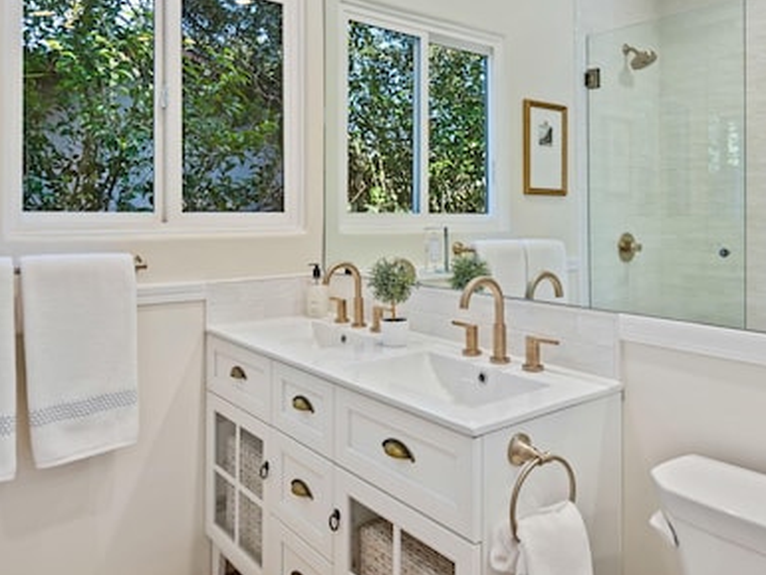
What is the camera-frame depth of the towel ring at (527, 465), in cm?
115.3
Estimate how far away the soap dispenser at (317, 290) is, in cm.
220.3
